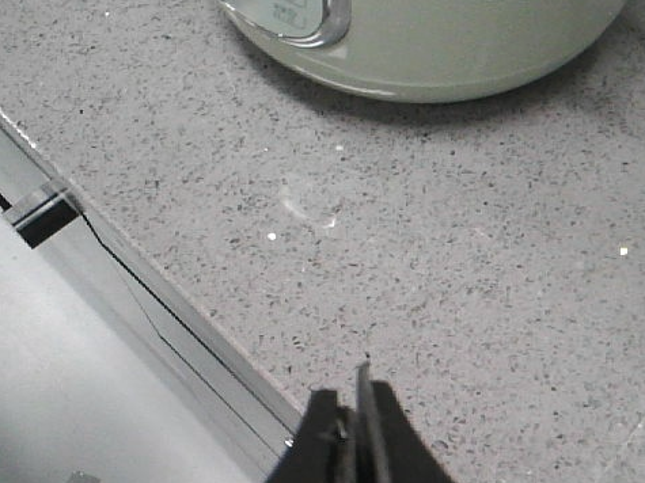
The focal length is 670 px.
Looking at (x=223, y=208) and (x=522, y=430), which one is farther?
(x=223, y=208)

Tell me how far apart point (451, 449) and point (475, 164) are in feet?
0.480

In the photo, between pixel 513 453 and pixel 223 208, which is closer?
pixel 513 453

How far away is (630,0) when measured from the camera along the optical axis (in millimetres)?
404

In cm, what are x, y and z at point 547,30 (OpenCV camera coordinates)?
(10.4, -9.8, 31.1)

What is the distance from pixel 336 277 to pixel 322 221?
0.031m

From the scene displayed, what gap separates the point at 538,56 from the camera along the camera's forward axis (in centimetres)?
32.3

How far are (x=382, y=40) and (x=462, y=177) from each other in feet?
0.267

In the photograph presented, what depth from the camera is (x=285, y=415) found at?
300mm

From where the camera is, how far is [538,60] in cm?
32.5

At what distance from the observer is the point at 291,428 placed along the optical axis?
1.003 feet

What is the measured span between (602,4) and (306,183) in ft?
0.543

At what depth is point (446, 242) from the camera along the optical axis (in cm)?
32.2

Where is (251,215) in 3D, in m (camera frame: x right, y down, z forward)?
(-0.035, -0.013, 0.331)

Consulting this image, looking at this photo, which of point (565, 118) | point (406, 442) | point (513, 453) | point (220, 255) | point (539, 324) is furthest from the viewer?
point (565, 118)

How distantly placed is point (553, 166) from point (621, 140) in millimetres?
41

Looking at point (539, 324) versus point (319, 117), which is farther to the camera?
point (319, 117)

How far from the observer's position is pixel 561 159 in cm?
34.5

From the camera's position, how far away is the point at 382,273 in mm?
314

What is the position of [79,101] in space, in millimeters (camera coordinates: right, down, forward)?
(-131, -76, 369)

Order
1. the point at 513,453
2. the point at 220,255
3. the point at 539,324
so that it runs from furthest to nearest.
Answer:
1. the point at 220,255
2. the point at 539,324
3. the point at 513,453

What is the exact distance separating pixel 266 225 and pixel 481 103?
0.449 ft

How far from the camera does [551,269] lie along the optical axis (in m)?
0.313
